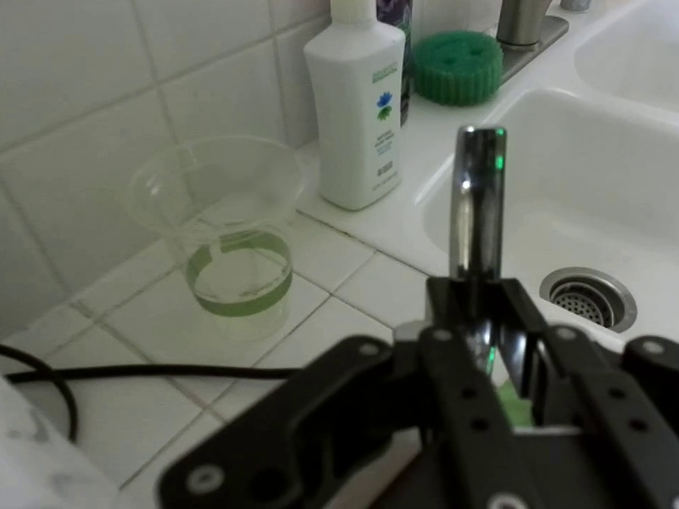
Input: The shiny handle at (478, 206) and point (604, 83): how much farther off is the second one?
Output: 65.5 centimeters
Input: What's the distance from my viewpoint to point (544, 67)?
Output: 64.3 centimeters
Input: Where along the depth axis is point (160, 448), counting from the camera?
Output: 29.6 centimeters
Input: What's the camera depth reading for point (300, 54)?
Output: 45.1 centimeters
Input: I'm checking: point (393, 220) further than 20 centimeters from the camera?
Output: yes
Input: Of point (29, 124) and point (118, 280), which one is farther from the camera?
Output: point (118, 280)
